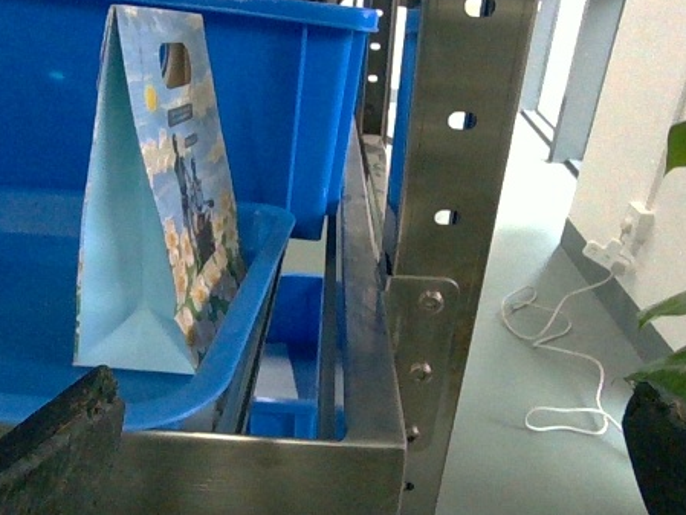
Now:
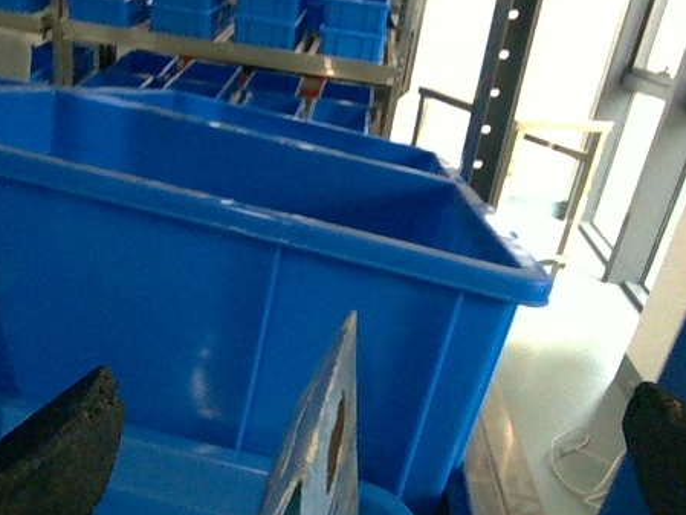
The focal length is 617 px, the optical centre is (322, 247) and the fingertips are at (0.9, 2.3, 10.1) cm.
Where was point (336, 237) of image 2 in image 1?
out of view
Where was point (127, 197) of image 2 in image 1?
out of view
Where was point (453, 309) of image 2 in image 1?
[301, 43]
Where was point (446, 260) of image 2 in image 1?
[290, 2]
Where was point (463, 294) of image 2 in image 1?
[306, 27]
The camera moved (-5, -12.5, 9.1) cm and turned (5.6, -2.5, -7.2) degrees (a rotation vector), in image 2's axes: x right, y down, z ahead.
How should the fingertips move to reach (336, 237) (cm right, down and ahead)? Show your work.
Match in image 1: out of view, so can't triangulate
Estimated depth ≈ 31.6 cm
Right of the camera = (x - centre x) × depth / focal length = (336 - 322) × 31.6 / 617 = 0.7 cm
Down from the camera = (y - centre y) × depth / focal length = (237 - 247) × 31.6 / 617 = -0.5 cm
Offset = (right, down, depth) - fingertips = (0.7, -0.5, 31.6) - (0.9, 2.3, 10.1) = (-0.2, -2.8, 21.5) cm
Would the fingertips close on that exact spot? no
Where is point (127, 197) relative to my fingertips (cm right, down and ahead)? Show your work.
Match in image 1: out of view, so can't triangulate
Estimated depth ≈ 31.8 cm
Right of the camera = (x - centre x) × depth / focal length = (127 - 322) × 31.8 / 617 = -10.1 cm
Down from the camera = (y - centre y) × depth / focal length = (197 - 247) × 31.8 / 617 = -2.6 cm
Offset = (right, down, depth) - fingertips = (-10.1, -2.6, 31.8) - (0.9, 2.3, 10.1) = (-11.0, -4.9, 21.7) cm
Would the fingertips close on that exact spot? no
